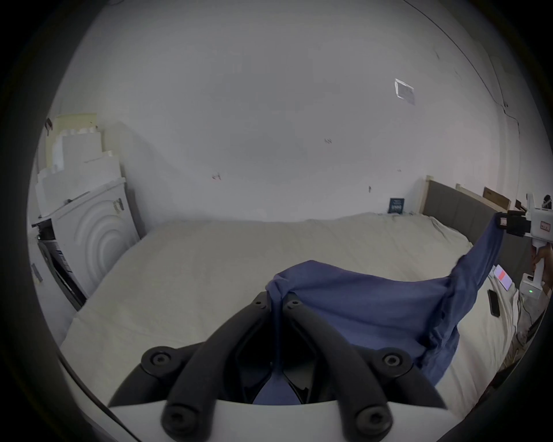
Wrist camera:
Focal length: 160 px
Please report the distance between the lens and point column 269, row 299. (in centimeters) Around 9.9 cm.
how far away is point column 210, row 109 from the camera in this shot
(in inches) Around 27.3 in.
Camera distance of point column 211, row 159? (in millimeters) Around 813 mm.
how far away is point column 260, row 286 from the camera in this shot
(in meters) Around 0.479 m.
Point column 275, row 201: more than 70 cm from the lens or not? Yep.
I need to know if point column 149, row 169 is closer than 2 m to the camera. Yep.
